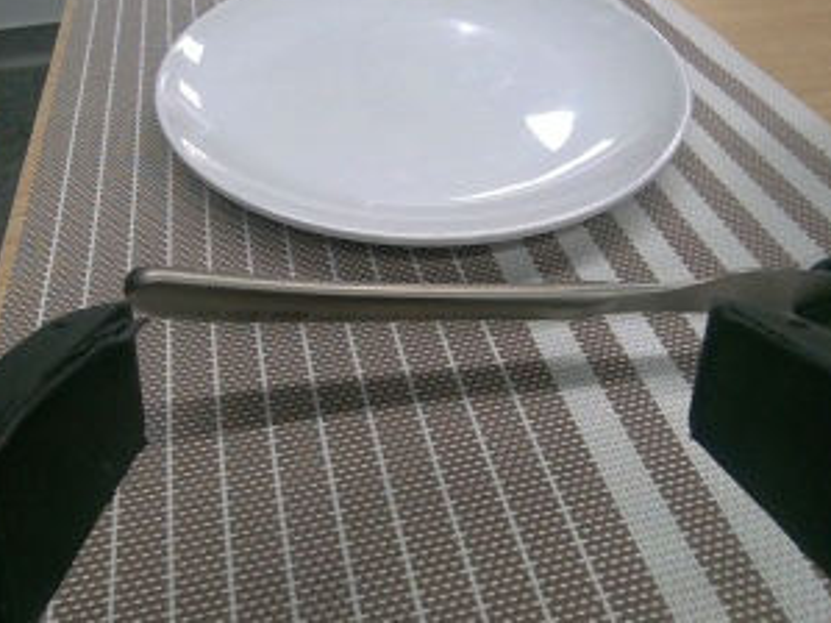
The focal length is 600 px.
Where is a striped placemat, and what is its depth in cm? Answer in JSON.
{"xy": [396, 471], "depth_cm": 14.5}
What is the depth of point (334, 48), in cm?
26.7
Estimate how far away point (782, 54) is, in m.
0.267
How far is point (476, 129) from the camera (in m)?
0.226
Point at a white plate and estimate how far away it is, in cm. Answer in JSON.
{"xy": [418, 101], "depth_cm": 24.0}
